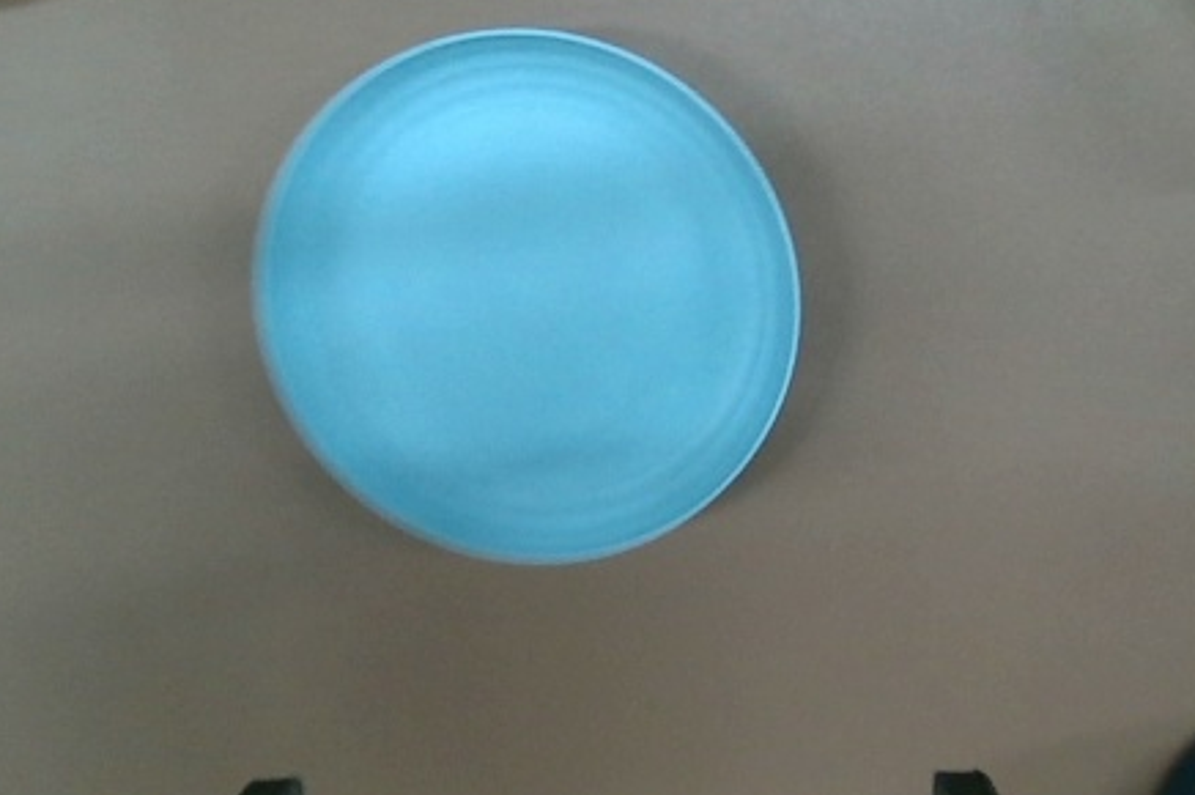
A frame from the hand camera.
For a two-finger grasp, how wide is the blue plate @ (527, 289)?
Maybe 20.4 centimeters.
